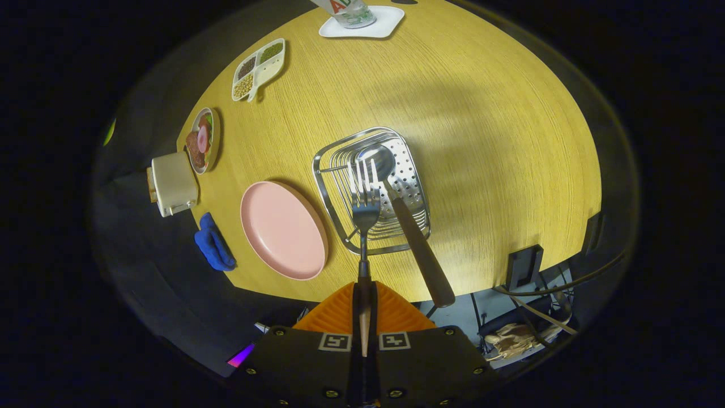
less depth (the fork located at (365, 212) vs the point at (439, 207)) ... the fork located at (365, 212)
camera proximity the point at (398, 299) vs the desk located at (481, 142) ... the point at (398, 299)
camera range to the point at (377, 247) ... 26.2 cm
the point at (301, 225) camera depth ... 28.5 cm
